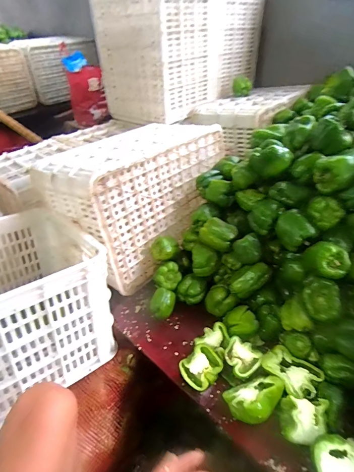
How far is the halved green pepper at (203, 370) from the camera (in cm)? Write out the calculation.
Edge pixels: (186, 383), (217, 352)
Real size: about 8.7 cm
Apparent size = sqrt((217 - 186)^2 + (383 - 352)^2) = 44 px
Focal length: about 300 px
Depth = focal length * real size / apparent size = 300 * 8.7 / 44 = 59.3 cm
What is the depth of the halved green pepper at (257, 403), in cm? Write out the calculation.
Edge pixels: (229, 409), (284, 387)
Real size: about 11.2 cm
Apparent size = sqrt((284 - 229)^2 + (409 - 387)^2) = 59 px
Depth = focal length * real size / apparent size = 300 * 11.2 / 59 = 56.9 cm
